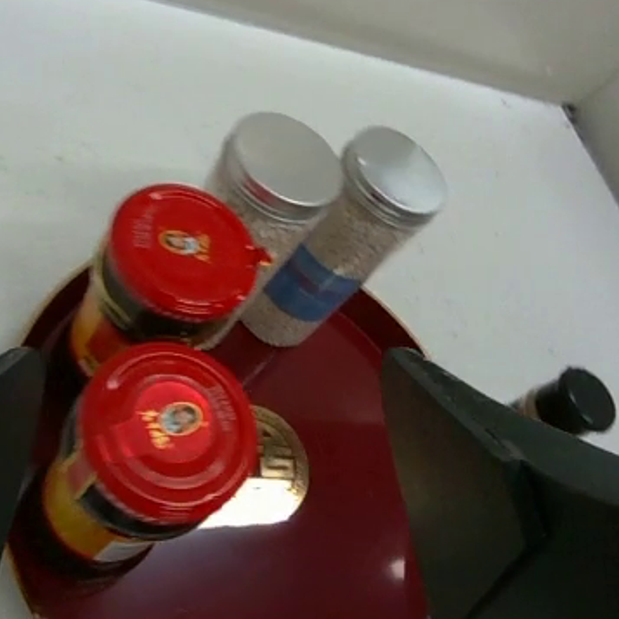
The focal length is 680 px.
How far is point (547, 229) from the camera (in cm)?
66.9
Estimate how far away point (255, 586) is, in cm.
35.9
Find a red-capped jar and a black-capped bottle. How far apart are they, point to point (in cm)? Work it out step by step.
Red-capped jar: pixel (175, 266), depth ≈ 27.3 cm
Black-capped bottle: pixel (576, 404), depth ≈ 38.6 cm
Offset across the image ≈ 23.4 cm
Depth offset = 38.6 − 27.3 = 11.3 cm
Straight-line distance = √(offset across the image² + depth offset²) = √(23.4² + 11.3²) = 26.0 cm
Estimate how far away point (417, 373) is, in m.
0.125
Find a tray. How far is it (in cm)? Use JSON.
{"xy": [295, 595], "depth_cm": 36.6}
